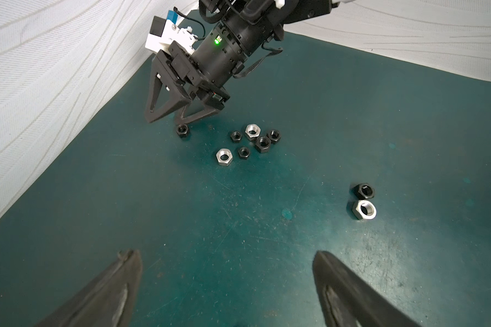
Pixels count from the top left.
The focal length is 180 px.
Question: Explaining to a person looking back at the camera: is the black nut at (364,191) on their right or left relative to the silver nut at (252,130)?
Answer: left

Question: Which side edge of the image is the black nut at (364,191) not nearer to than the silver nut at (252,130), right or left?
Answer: left

